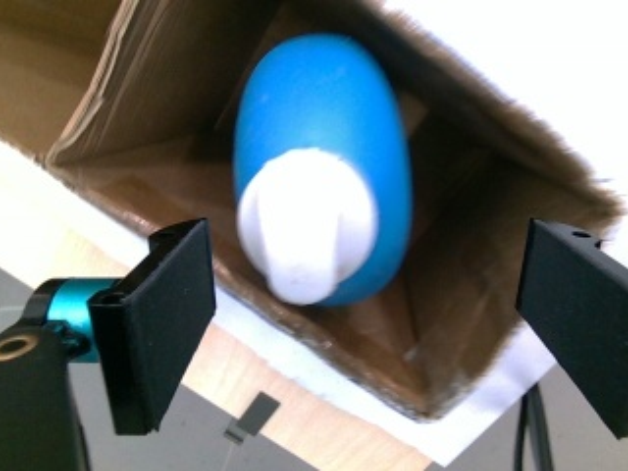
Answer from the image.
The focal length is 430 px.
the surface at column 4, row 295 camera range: 46 in
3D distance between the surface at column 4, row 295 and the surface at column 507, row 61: 52 in
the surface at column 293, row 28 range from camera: 10 in
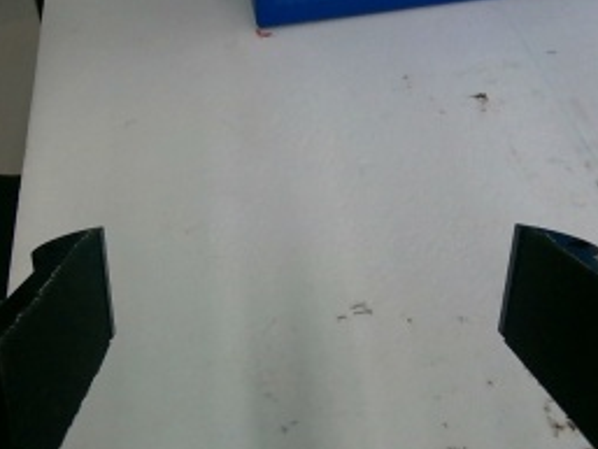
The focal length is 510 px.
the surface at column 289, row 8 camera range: 12 in
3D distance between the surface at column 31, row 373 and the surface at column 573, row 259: 3 in
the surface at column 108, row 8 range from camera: 13 in
